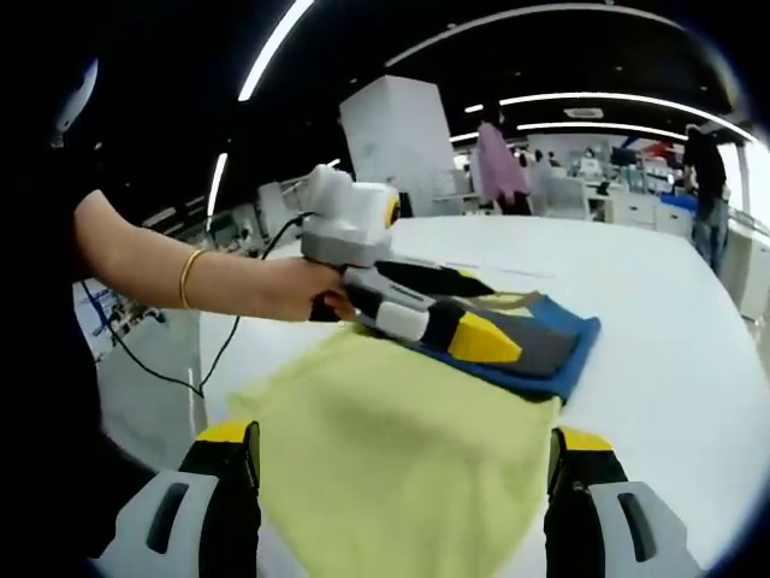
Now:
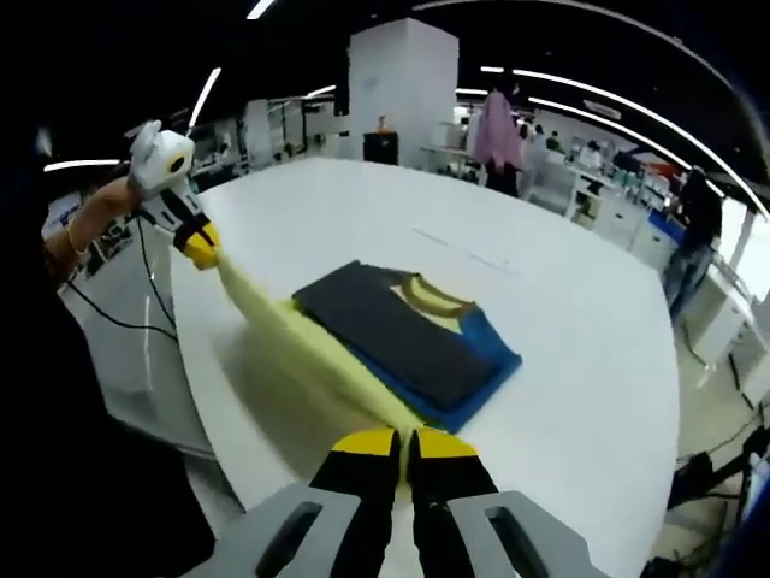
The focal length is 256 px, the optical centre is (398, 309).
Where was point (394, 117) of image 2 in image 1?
[400, 177]
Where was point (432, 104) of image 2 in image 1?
[432, 157]
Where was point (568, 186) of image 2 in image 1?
[578, 197]
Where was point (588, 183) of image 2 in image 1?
[596, 188]
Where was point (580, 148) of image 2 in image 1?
[578, 161]
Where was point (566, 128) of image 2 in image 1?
[559, 145]
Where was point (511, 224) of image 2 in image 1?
[537, 237]
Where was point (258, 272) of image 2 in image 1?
[288, 327]
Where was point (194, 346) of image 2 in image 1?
[221, 399]
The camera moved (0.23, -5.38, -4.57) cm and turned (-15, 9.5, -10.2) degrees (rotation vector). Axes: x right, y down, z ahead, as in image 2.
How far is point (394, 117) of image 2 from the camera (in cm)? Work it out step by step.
Same point in image 1: (400, 177)
Lens distortion: too large to triangulate
Estimated depth: about 226.6 cm
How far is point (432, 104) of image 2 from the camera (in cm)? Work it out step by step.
Same point in image 1: (432, 157)
Lens distortion: too large to triangulate
Estimated depth: about 234.8 cm
